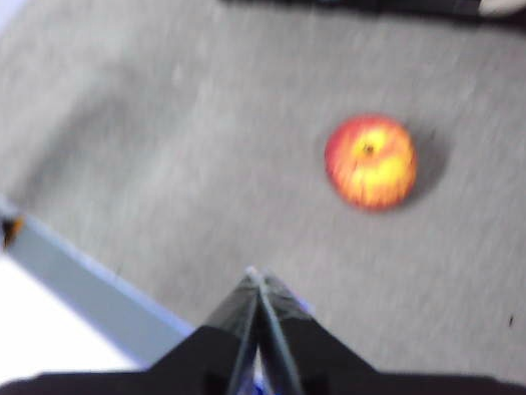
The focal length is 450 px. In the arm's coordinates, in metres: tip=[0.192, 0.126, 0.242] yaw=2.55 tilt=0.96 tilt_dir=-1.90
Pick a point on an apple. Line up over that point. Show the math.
Apple: at (370, 153)
Spot straight below the gripper: (369, 394)
Offset right in the image ≈ 0.029 m
Offset up in the image ≈ 0.157 m
Image right, in the arm's axes = (cos(yaw), sin(yaw)) = (cos(2.55), sin(2.55)) = (-0.830, 0.558)
Image up, in the arm's axes = (-sin(yaw), cos(yaw)) = (-0.558, -0.830)
Move = offset right × image right + offset up × image up = 0.029 × (-0.830, 0.558) + 0.157 × (-0.558, -0.830) = (-0.112, -0.114) m
Target = tip + move = (0.192, 0.126) + (-0.112, -0.114) = (0.080, 0.012) m
Length of the move = √((-0.112)² + (-0.114)²) = 0.160 m
Lined up already (within 0.02 m)? 0.160 ≥ 0.02, so no
